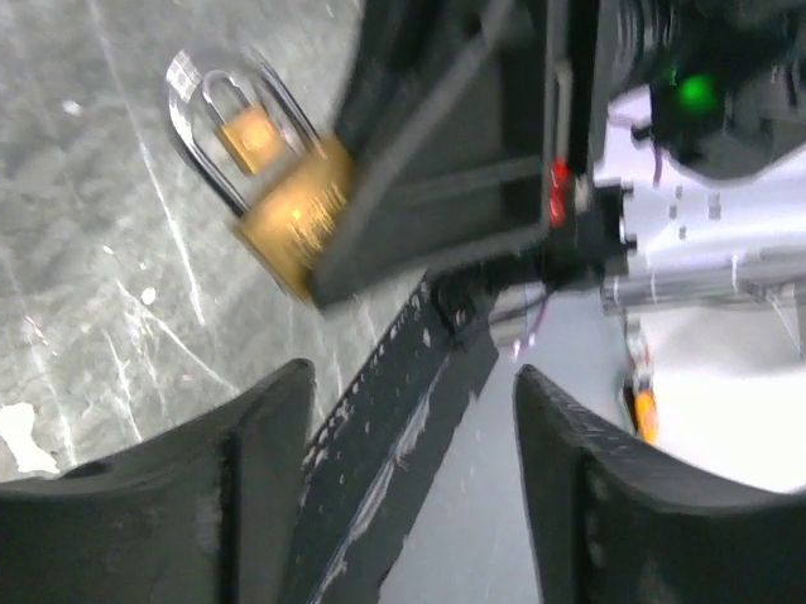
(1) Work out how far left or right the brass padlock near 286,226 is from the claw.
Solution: 31 millimeters to the left.
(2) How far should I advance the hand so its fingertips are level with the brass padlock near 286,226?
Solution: 20 millimeters.
